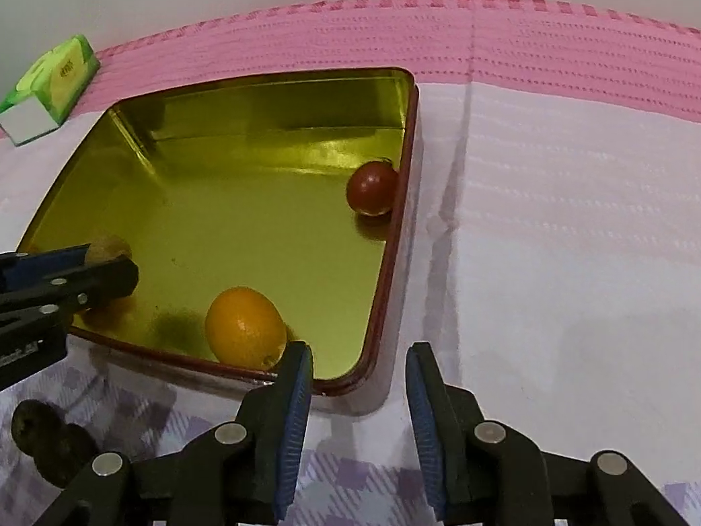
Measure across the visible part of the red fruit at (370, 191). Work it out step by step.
Real size: about 2.8 cm
Endpoints: (367, 215), (375, 160)
Size in the image = sqrt((375 - 367)^2 + (215 - 160)^2) = 56 px
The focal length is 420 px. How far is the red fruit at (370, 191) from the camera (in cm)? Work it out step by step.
Distance = focal length * real size / size in the image = 420 * 2.8 / 56 = 21.0 cm
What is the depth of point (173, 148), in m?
0.291
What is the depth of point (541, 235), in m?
0.198
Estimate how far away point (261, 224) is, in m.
0.234
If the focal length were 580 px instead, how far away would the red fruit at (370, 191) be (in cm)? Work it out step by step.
Distance = focal length * real size / size in the image = 580 * 2.8 / 56 = 29.0 cm
